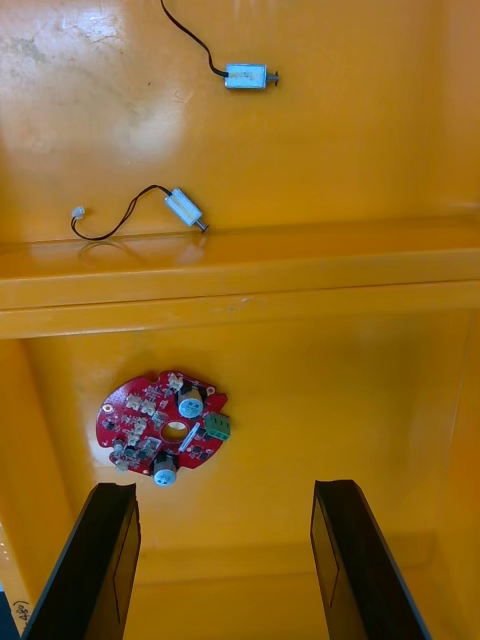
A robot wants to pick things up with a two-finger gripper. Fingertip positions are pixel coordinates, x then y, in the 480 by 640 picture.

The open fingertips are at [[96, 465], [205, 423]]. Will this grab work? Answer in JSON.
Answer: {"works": false, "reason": "finger_hits_object"}

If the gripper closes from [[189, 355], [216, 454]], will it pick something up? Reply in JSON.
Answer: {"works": true}

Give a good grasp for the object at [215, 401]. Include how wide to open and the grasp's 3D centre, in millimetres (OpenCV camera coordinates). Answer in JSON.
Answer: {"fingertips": [[89, 424], [206, 464]], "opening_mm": 90, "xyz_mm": [-59, 98, 284]}

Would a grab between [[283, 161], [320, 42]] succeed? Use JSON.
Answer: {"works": false, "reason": "misses"}

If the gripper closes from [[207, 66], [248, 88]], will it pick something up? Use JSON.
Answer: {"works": false, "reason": "finger_hits_object"}

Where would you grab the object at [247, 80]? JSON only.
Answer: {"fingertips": [[245, 112], [247, 43]]}

